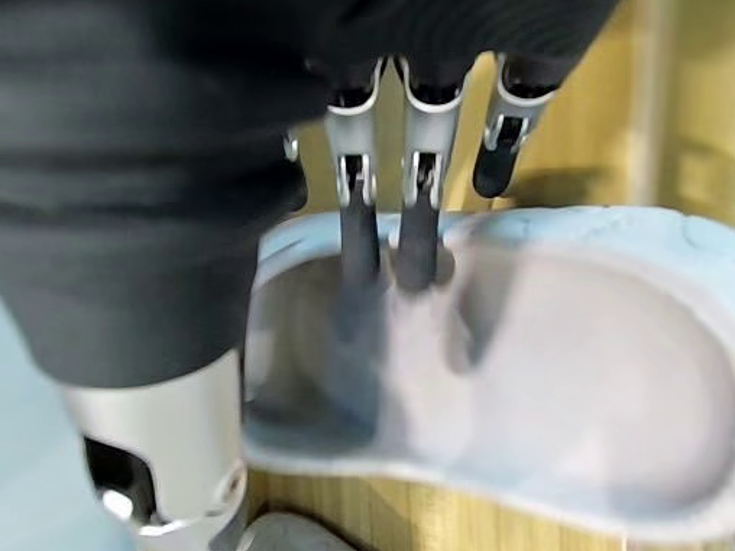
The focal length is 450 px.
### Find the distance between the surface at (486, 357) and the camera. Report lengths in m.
~0.153 metres.

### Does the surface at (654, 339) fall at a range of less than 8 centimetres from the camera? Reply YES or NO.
NO.

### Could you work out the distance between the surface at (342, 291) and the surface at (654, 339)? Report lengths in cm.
~9.1 centimetres.

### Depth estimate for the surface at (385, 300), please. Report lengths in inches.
~6.2 inches.

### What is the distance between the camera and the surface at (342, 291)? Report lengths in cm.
~15.7 centimetres.

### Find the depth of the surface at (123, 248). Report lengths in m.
~0.053 metres.

